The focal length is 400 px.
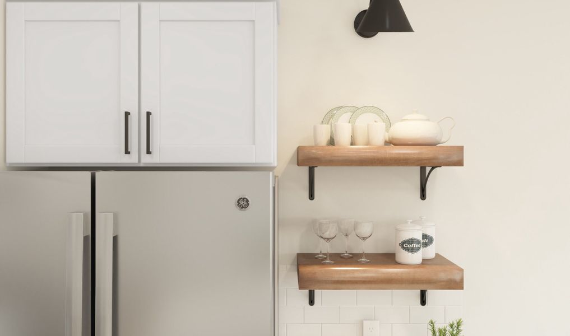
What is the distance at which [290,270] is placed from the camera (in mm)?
1771

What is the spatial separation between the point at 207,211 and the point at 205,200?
4cm

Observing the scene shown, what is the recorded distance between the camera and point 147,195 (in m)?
1.21

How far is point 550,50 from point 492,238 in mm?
880

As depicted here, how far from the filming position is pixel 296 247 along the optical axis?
1778 mm

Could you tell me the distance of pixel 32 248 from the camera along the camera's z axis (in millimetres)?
1204

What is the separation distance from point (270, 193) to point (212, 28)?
2.06 ft

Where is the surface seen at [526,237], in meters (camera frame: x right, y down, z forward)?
(1.08, 0.31, 1.78)

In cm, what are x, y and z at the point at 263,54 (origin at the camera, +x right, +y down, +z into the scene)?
(-8, -40, 139)

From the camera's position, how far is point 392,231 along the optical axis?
178cm

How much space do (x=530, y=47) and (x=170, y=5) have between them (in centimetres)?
155

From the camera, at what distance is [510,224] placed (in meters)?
1.78

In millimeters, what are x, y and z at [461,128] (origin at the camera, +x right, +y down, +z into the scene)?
(788, -176, 1784)

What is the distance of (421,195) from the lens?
5.83 ft

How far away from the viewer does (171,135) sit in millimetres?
1393

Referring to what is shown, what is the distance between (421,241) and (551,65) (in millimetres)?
1022

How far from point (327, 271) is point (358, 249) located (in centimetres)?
33

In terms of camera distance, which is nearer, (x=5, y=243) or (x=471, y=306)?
(x=5, y=243)

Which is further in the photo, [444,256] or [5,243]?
[444,256]

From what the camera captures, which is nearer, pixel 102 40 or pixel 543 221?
pixel 102 40

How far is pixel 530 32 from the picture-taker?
1788 millimetres
